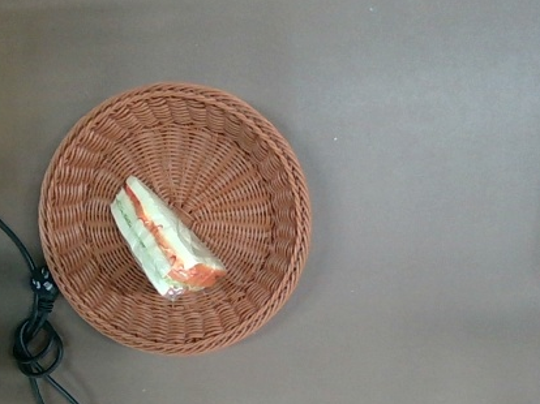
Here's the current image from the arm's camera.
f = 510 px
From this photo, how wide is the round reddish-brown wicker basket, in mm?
around 291 millimeters

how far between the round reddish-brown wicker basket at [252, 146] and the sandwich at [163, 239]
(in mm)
around 144 millimeters

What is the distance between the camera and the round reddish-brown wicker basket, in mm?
around 546 millimeters

